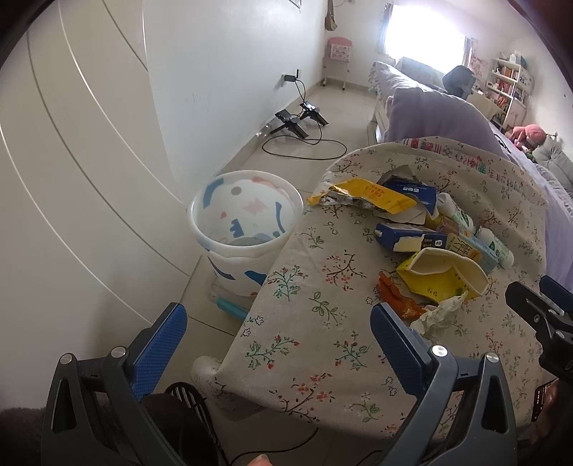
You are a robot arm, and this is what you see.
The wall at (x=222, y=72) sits 56.5 centimeters from the camera.
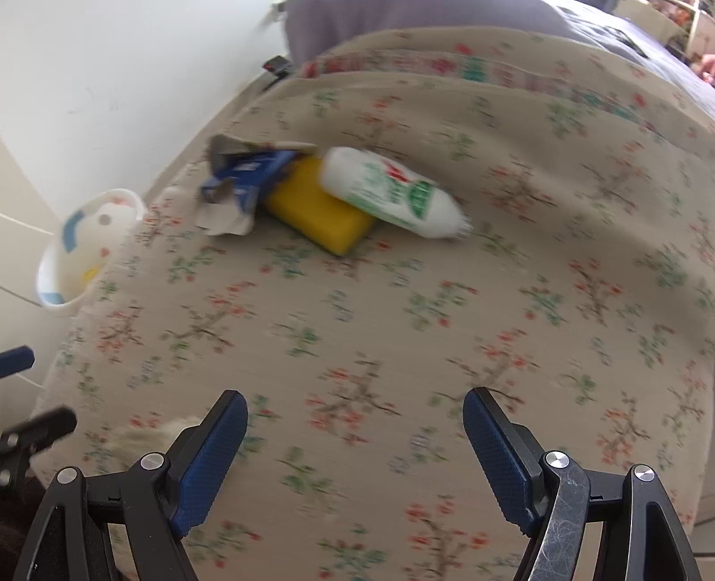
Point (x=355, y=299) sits 21.8 centimeters from the camera.
